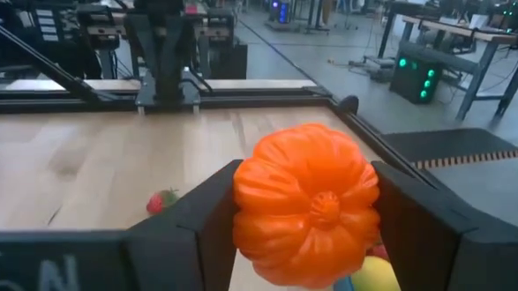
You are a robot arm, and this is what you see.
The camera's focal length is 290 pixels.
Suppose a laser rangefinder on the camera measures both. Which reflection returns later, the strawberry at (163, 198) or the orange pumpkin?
the strawberry
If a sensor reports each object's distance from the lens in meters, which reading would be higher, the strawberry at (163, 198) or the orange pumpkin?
the strawberry
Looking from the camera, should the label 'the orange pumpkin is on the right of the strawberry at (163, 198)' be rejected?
no
